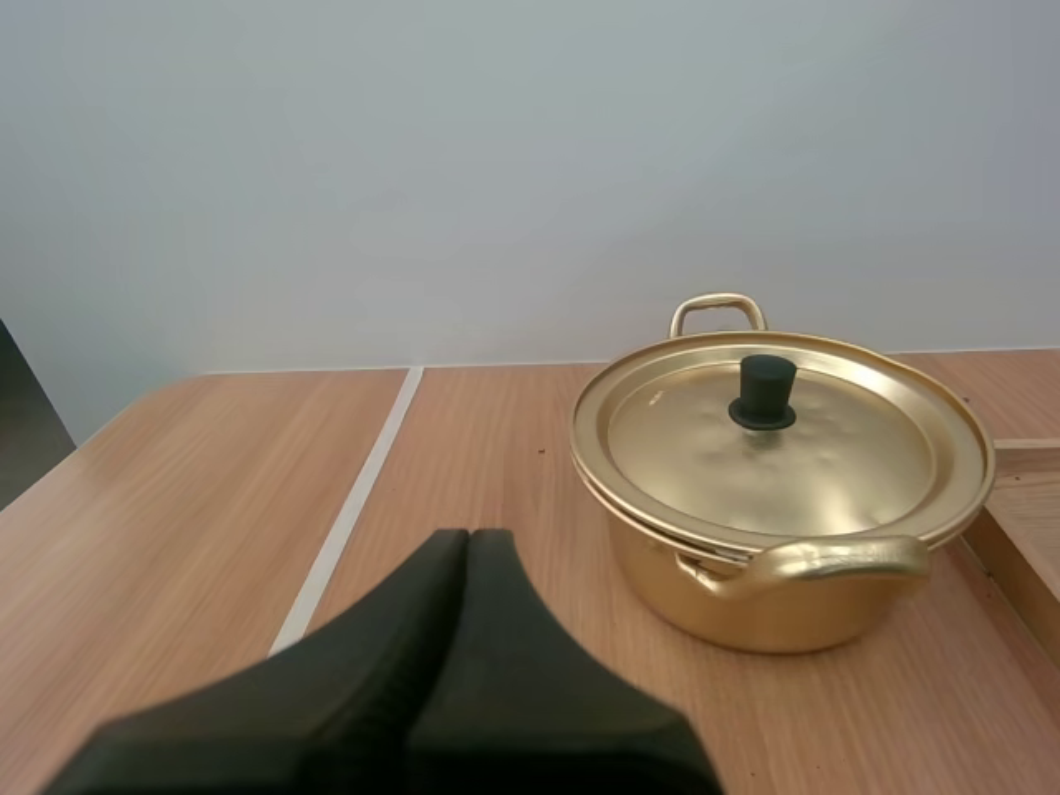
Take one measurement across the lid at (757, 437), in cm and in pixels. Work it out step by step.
Real size ~ 16.7 cm
Edge pixels: (603, 372), (962, 525)
Apparent size = sqrt((962 - 603)**2 + (525 - 372)**2) = 390 px
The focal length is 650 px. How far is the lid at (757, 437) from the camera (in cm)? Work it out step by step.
Depth = focal length * real size / apparent size = 650 * 16.7 / 390 = 27.8 cm
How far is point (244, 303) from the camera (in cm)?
49.7
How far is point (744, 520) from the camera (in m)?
0.230
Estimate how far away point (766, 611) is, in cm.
23.4
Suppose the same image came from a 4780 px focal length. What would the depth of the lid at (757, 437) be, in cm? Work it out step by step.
Depth = focal length * real size / apparent size = 4780 * 16.7 / 390 = 204.7 cm
